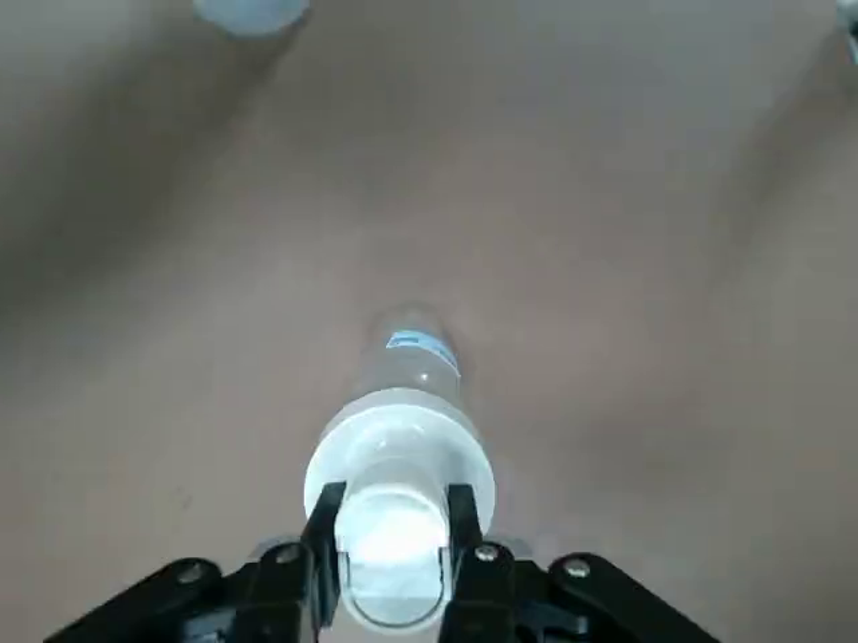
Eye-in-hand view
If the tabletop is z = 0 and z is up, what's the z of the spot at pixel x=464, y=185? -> About 0.0 centimeters.
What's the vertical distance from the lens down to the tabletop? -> About 38.8 centimeters.
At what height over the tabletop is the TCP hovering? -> About 24.0 centimeters.
